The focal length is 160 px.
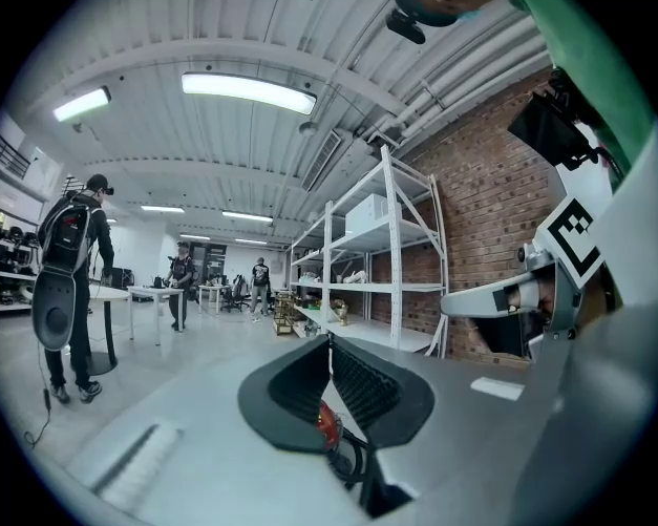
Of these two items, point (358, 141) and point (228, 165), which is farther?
point (228, 165)

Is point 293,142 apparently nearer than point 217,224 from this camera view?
Yes

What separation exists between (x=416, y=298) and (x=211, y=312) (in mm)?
4958

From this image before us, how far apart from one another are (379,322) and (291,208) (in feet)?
11.30

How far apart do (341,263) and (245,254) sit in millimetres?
4549

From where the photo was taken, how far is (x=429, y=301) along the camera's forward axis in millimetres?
1252

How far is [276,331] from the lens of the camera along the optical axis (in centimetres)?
298.1

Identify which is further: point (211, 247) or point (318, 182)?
point (211, 247)

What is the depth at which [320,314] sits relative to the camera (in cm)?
213.9

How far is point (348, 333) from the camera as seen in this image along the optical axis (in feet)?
4.28

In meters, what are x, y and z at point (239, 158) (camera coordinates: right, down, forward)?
(-1.423, -1.675, 2.042)

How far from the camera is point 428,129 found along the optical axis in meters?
1.16

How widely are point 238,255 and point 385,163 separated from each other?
6024 mm

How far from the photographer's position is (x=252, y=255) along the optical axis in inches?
225.53

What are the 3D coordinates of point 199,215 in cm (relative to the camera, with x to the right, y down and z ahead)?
(-396.9, -144.0, 395.1)

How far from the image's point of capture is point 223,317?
139.19 inches

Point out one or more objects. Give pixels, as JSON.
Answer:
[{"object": "red vacuum", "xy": [326, 423]}]

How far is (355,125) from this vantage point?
1.55 metres
